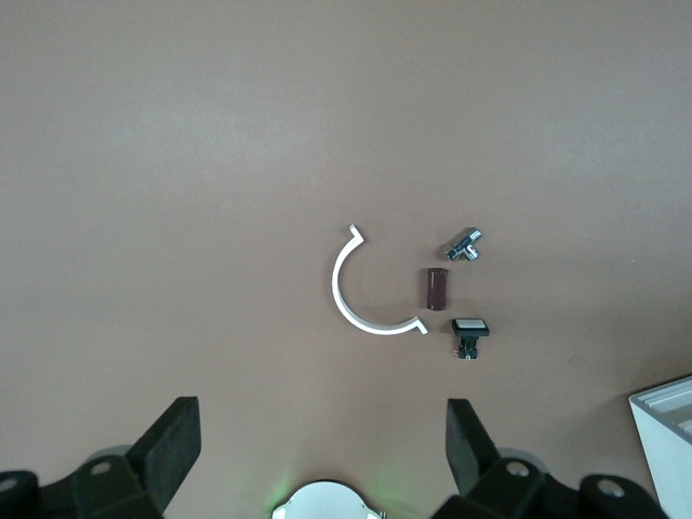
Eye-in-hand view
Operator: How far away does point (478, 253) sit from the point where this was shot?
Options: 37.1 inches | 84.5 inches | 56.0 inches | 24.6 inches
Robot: 24.6 inches
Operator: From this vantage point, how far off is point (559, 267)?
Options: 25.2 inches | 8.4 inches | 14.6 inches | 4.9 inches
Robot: 25.2 inches
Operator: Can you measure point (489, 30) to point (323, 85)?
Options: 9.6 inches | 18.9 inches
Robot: 9.6 inches
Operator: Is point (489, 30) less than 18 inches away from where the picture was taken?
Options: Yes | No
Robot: No
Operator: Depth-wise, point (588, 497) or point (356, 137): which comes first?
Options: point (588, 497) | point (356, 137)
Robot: point (588, 497)
